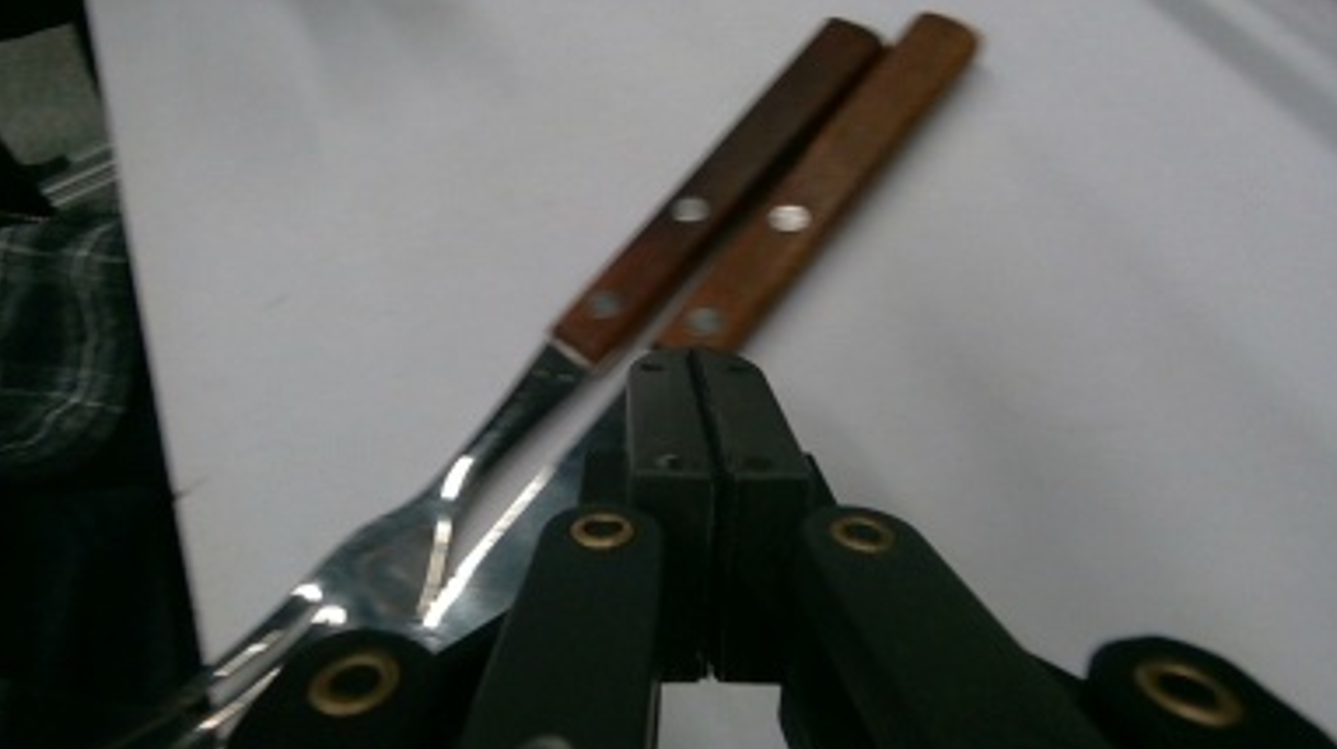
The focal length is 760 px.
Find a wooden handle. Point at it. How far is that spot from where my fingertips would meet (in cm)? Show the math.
Where the fingertips would meet: at (671, 394), depth ≈ 11.2 cm
Wooden handle: at (610, 313), depth ≈ 14.4 cm
Ahead = object depth - fingertip depth = 14.4 - 11.2 = 3.2 cm
Right of the fingertips ≈ -0.9 cm
Down from the fingertips ≈ -1.3 cm
Straight-line distance = sqrt(ahead^2 + right^2 + down^2) = sqrt(3.2^2 + (-0.9)^2 + (-1.3)^2) = 3.6 cm
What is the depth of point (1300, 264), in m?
0.136
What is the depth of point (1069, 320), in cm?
13.9
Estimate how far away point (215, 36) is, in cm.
21.8
